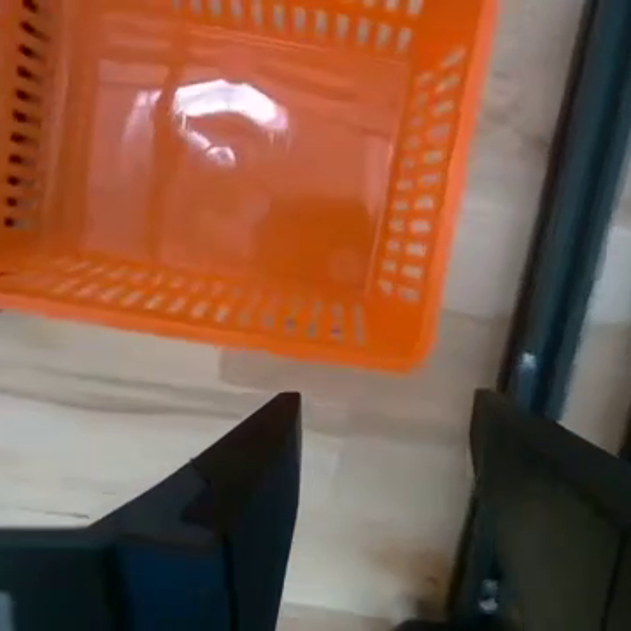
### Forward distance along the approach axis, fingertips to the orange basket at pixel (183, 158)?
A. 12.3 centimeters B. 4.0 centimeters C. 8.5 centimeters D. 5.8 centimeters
A

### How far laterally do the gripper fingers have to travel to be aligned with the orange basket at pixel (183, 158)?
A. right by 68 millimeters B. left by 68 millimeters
B

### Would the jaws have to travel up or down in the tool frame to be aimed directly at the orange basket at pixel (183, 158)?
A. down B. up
B

